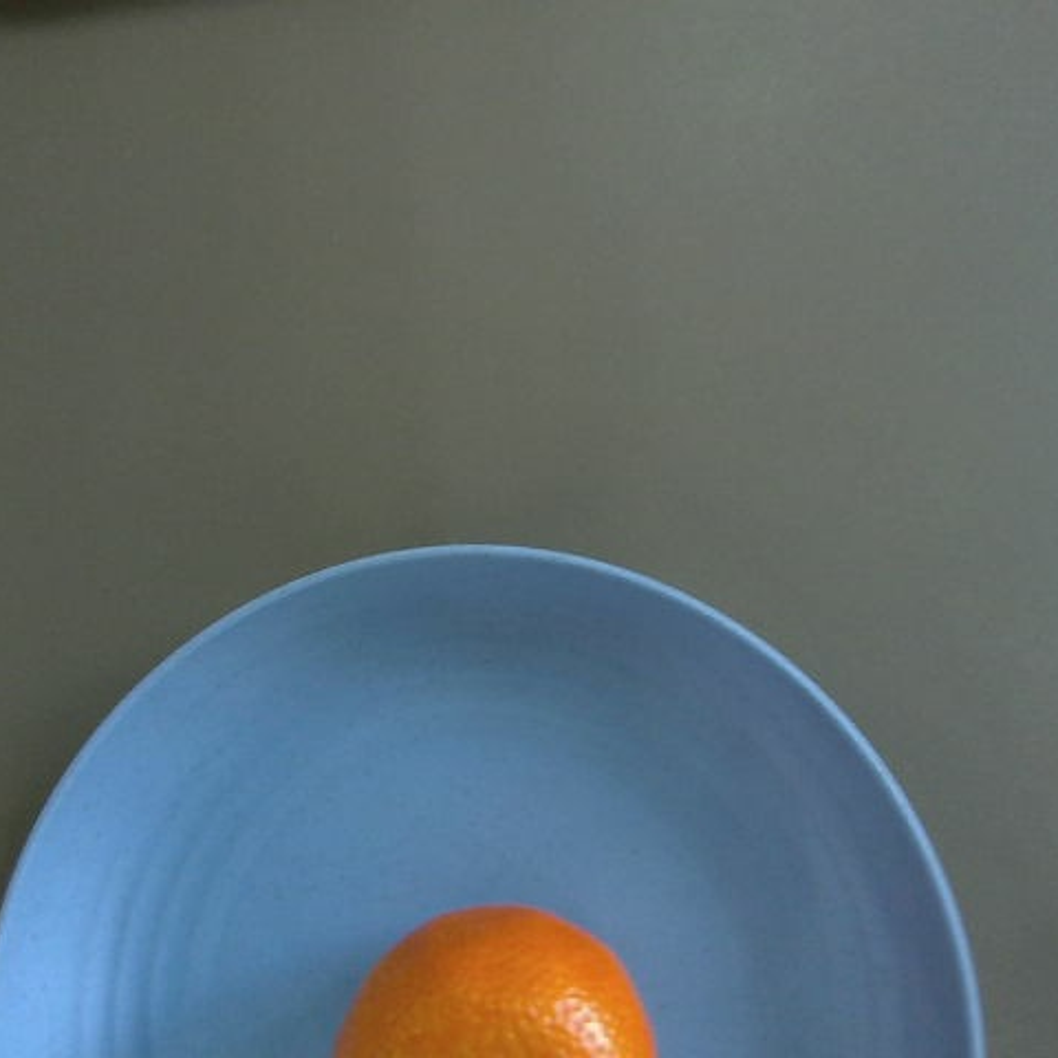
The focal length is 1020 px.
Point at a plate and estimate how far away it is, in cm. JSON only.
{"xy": [444, 730], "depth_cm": 26.6}
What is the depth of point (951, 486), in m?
0.27
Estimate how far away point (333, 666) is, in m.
0.26
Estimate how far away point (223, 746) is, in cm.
26.2
